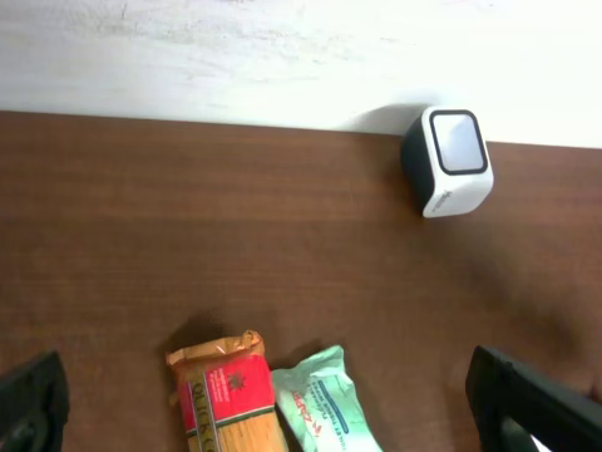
Relative to the jaws, the side-to-side position of the green packet is 4.0 cm right.
Counting only the direction the gripper points, the green packet is ahead of the jaw tips by 19.4 cm.
